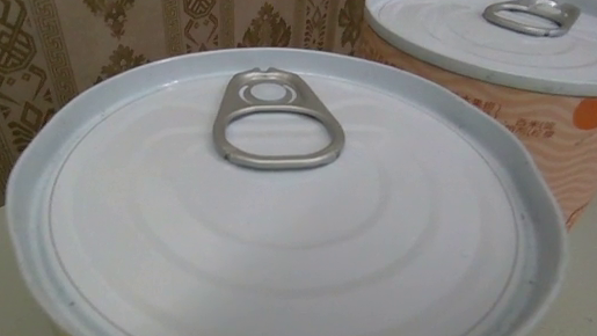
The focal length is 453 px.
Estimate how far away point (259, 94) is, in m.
0.082
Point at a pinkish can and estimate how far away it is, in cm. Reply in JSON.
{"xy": [510, 64], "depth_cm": 9.5}
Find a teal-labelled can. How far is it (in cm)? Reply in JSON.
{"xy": [280, 250], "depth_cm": 5.3}
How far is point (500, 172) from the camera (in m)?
0.067
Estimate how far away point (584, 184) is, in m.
0.106
